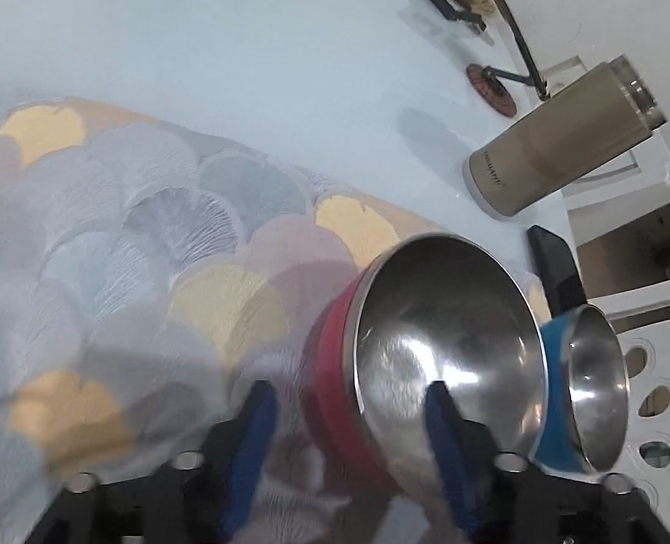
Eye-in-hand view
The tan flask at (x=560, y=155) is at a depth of 24 cm.
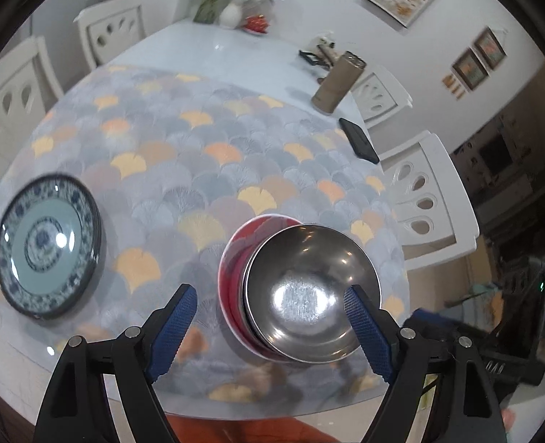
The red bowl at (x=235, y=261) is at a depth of 19 cm.
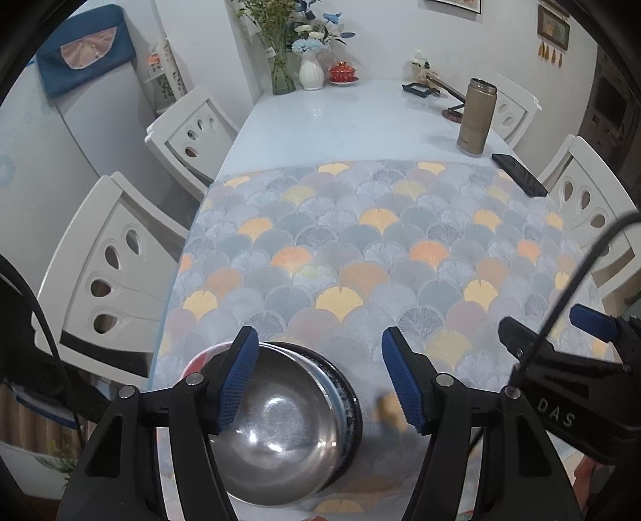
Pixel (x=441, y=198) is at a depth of 37 cm.
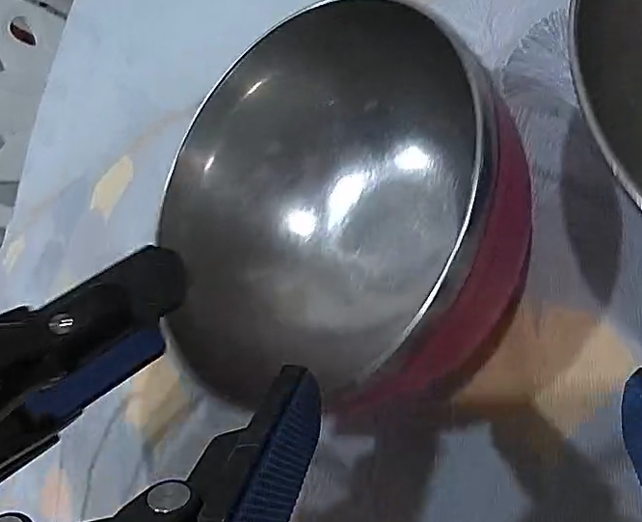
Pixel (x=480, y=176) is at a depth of 12 cm.
